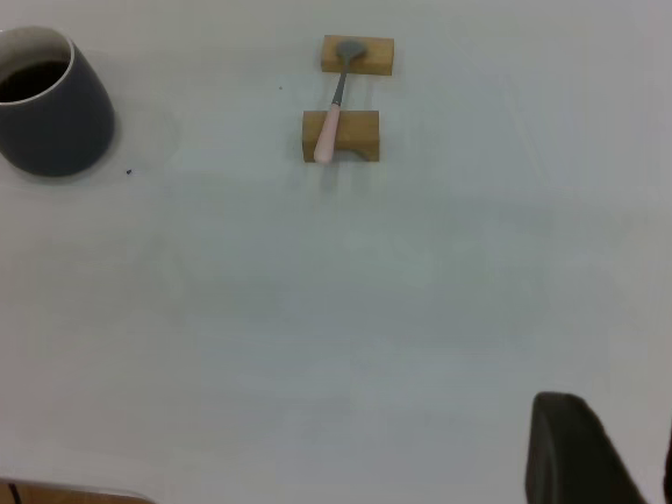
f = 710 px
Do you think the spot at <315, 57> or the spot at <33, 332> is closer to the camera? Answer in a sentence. Between the spot at <315, 57> and the spot at <33, 332>, the one that comes first in depth is the spot at <33, 332>.
